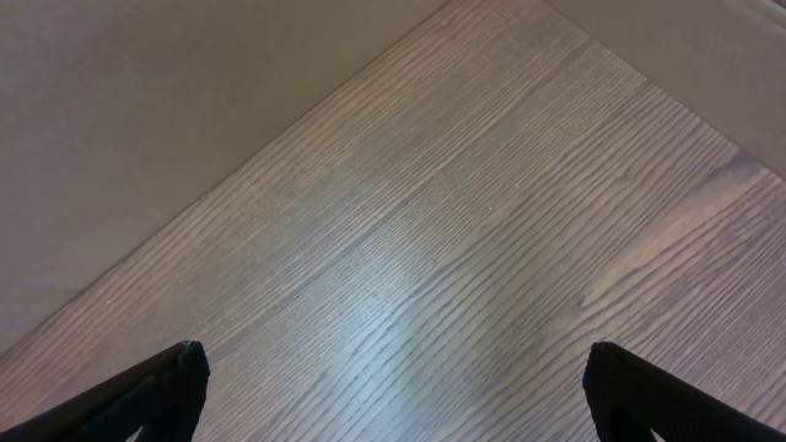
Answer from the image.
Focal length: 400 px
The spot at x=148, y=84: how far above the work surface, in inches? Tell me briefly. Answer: Relative to the work surface, the height of the spot at x=148, y=84 is 6.7 inches.
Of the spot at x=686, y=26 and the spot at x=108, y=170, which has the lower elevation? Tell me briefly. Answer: Of the spot at x=686, y=26 and the spot at x=108, y=170, the spot at x=686, y=26 is lower.
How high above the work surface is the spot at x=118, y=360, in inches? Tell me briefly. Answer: Measured up from the work surface, the spot at x=118, y=360 is at 0.0 inches.
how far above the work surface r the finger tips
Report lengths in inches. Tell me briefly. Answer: To bring its tips level with the work surface, the hand must descend 13.1 inches.
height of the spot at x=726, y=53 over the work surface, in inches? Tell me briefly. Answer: Relative to the work surface, the height of the spot at x=726, y=53 is 2.8 inches.
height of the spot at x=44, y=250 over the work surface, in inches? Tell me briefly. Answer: The spot at x=44, y=250 is 3.6 inches above the work surface.
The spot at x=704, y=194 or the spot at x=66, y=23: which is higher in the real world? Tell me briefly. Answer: The one that's higher is the spot at x=66, y=23.
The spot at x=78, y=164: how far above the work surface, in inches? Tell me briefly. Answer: Measured up from the work surface, the spot at x=78, y=164 is at 5.9 inches.
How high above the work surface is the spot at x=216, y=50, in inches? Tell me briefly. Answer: The spot at x=216, y=50 is 6.2 inches above the work surface.
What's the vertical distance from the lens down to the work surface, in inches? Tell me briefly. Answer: The camera is 17.1 inches above the work surface.
